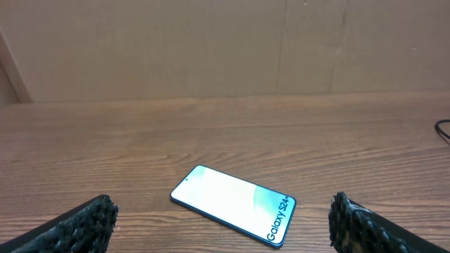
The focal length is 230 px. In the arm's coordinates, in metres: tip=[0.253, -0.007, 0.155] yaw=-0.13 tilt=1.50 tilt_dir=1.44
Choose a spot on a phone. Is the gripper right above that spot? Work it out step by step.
Phone: at (249, 207)
Spot straight below the gripper: below the picture
Gap right in the picture ~ 0.030 m
Gap up in the picture ~ 0.129 m
Picture right, in the arm's axes = (cos(yaw), sin(yaw)) = (cos(-0.13), sin(-0.13)) = (0.992, -0.130)
Picture up, in the arm's axes = (-sin(yaw), cos(yaw)) = (0.130, 0.992)
Move = gap right * picture right + gap up * picture up = 0.030 * (0.992, -0.130) + 0.129 * (0.130, 0.992) = (0.047, 0.124) m
Goal = tip + move = (0.253, -0.007) + (0.047, 0.124) = (0.300, 0.117) m
Distance to move = sqrt(0.047**2 + 0.124**2) = 0.133 m
Lined up (within 0.02 m)? 0.133 >= 0.02, so no
